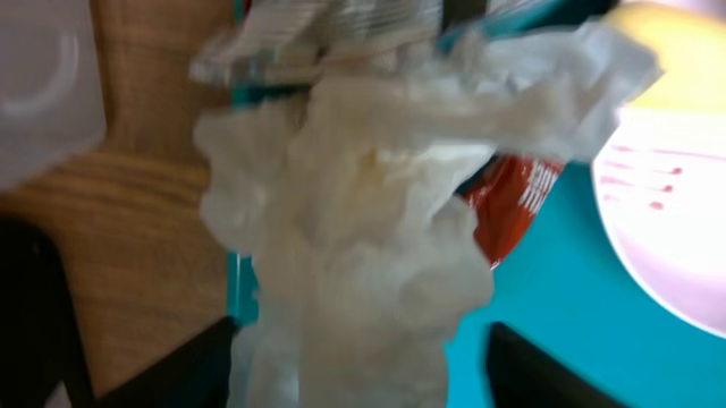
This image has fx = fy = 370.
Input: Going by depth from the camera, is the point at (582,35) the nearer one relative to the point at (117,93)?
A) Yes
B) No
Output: A) Yes
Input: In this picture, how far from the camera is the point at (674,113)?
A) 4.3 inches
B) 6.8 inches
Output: A) 4.3 inches
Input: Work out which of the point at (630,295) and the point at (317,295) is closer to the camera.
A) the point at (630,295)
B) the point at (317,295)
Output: B) the point at (317,295)
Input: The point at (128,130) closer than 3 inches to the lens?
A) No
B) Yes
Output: A) No
